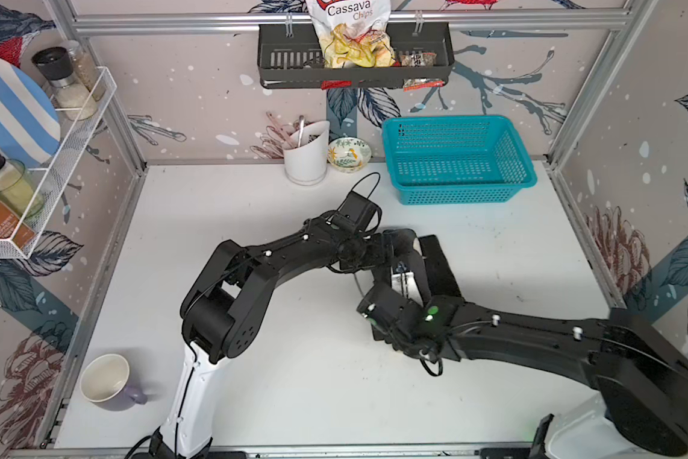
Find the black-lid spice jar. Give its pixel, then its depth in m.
(54, 66), 0.799 m
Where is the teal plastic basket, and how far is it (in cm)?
(431, 159), 123.7 cm
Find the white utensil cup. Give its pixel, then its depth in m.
(306, 164), 1.130 m
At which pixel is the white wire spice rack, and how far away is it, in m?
(11, 221), 0.644 m
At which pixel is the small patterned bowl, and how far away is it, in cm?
(347, 154), 123.6 cm
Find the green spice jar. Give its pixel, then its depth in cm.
(8, 180), 65.8 cm
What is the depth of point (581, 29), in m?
1.001
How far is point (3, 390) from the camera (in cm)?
77.1
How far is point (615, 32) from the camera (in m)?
0.970
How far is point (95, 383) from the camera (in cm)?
81.1
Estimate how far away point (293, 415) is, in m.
0.831
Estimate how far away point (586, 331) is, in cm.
47.9
